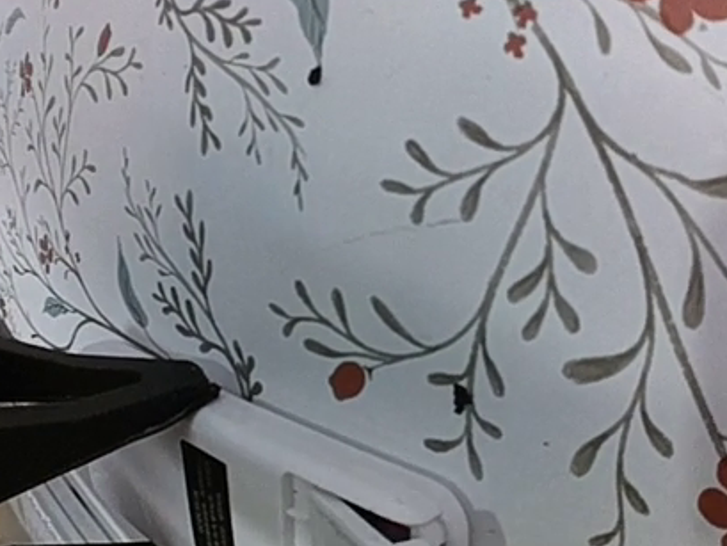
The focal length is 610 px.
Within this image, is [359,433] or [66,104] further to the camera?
[66,104]

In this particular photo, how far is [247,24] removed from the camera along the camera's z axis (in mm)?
124

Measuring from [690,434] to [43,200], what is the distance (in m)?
0.231

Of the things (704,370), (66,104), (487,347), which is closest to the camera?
(704,370)

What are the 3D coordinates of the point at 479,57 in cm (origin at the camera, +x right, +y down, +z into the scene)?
(1.8, -3.4, 8.9)

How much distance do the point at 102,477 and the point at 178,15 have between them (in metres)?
0.139

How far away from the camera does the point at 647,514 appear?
0.080 m

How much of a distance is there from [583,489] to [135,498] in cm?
12.6

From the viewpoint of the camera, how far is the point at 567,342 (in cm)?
8.6

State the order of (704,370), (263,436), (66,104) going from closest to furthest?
(704,370) → (263,436) → (66,104)

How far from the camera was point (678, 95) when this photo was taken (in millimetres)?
70

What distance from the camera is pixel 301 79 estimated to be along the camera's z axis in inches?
4.53

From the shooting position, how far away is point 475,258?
9.5 centimetres

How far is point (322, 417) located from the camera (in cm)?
12.5

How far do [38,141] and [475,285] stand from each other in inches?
7.83

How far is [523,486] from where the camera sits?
0.309 ft

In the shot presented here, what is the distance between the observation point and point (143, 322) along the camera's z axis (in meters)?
0.172

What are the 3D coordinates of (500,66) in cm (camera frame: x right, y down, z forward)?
(2.0, -3.2, 8.7)

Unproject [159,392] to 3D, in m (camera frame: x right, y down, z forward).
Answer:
(-0.044, 0.025, 0.124)

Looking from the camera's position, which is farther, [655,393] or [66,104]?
[66,104]

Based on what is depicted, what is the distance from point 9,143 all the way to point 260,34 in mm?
189

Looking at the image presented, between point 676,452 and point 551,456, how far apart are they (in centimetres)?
2.1

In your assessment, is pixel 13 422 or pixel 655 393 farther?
pixel 13 422
